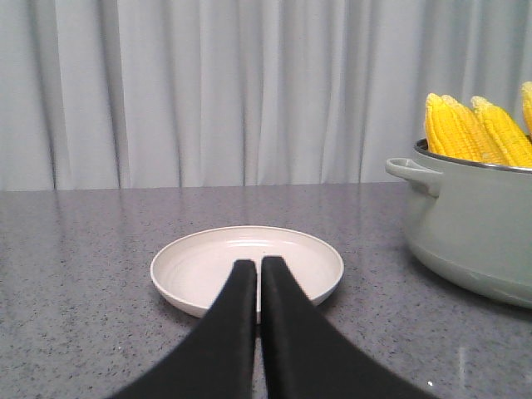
fingers to the white plate how far
In cm, please.
33.5 cm
Forward distance along the approach axis, fingertips to the pale green electric pot, in cm?
23.0 cm
Which way must you shift to be aligned with the pale green electric pot: left or right?
right
